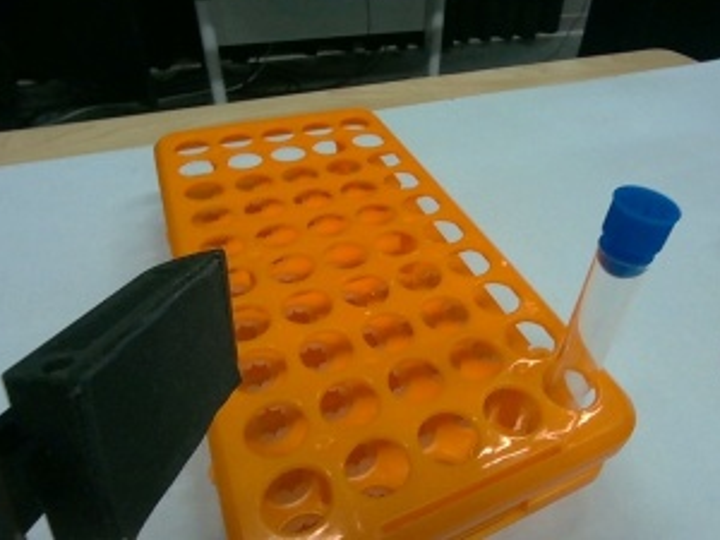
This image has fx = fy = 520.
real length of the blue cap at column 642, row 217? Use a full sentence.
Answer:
The physical length of the blue cap at column 642, row 217 comes to roughly 0.022 meters.
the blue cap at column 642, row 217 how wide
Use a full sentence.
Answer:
The blue cap at column 642, row 217 has a width of 0.015 meters.
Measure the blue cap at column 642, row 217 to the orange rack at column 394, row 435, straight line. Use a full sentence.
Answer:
As the crow flies, the blue cap at column 642, row 217 to the orange rack at column 394, row 435 is 0.092 meters.
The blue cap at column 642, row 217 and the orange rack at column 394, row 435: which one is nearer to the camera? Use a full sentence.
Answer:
Between the blue cap at column 642, row 217 and the orange rack at column 394, row 435, the one more in the foreground is the blue cap.
